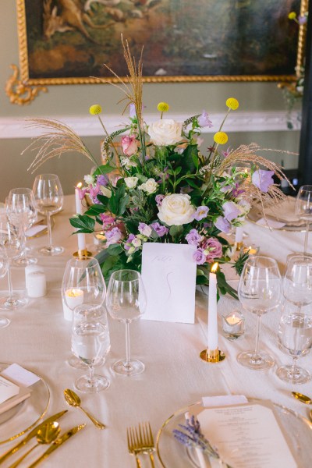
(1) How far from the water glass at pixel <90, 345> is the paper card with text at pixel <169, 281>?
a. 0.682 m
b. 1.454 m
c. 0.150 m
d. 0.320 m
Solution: d
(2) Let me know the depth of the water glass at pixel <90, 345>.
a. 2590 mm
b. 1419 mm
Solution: b
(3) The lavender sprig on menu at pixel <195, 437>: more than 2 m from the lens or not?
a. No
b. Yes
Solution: a
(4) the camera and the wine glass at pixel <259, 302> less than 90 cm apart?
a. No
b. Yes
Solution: a
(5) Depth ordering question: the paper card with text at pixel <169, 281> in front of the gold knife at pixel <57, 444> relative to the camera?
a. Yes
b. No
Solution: b
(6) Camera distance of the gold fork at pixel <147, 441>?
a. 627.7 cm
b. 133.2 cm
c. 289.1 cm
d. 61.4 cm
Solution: b
